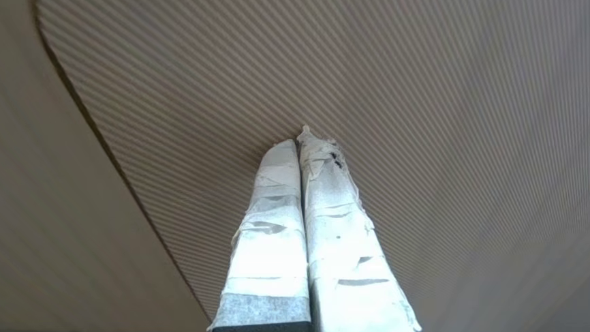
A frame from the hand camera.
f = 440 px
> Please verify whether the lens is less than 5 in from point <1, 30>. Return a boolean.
False
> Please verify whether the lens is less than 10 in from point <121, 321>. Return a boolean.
False
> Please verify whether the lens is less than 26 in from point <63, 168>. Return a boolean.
True
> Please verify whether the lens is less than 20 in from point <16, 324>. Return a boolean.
False
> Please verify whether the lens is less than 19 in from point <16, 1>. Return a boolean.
True
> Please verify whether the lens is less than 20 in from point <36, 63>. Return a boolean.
True
